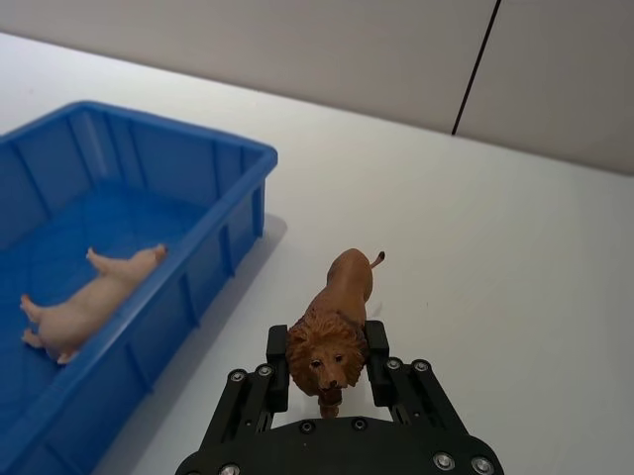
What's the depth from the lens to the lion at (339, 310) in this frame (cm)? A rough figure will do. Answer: 17 cm
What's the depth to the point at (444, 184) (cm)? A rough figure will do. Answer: 40 cm
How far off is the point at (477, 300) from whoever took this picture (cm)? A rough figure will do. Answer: 29 cm
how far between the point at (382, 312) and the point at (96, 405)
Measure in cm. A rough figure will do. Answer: 18 cm
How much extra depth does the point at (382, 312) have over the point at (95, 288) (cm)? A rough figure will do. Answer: 5 cm
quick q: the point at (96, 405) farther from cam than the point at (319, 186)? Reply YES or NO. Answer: NO
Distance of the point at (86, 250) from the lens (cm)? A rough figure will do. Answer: 28 cm
